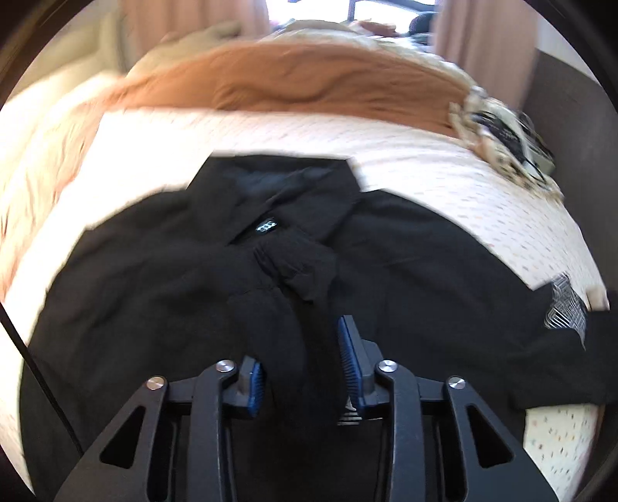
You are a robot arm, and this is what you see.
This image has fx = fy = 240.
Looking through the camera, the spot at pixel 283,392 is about 5.5 inches away.
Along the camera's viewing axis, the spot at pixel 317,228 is 9.3 inches out.
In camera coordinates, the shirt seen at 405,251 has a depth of 8.9 inches.
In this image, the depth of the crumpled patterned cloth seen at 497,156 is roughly 15.0 inches.
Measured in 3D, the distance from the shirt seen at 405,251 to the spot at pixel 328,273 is 3.3 inches.
